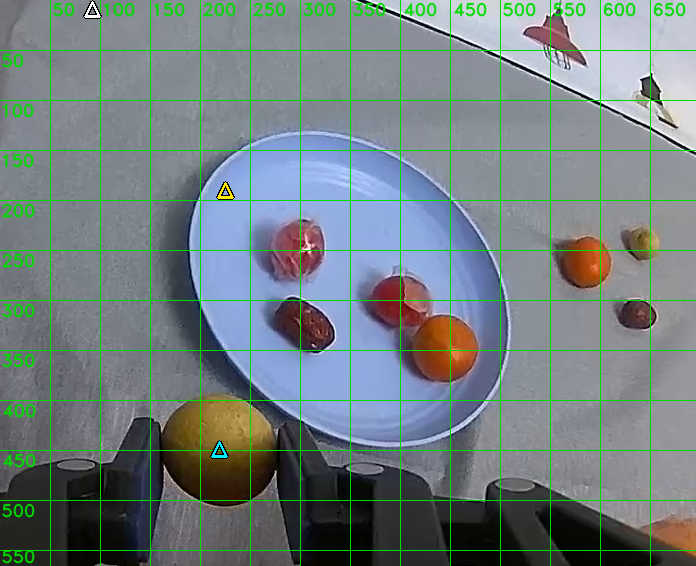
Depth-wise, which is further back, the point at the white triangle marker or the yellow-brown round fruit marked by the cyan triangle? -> point at the white triangle marker
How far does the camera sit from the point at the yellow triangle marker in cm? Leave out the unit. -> 37.4
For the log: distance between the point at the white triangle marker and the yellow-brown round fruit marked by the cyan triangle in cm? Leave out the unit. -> 37.3
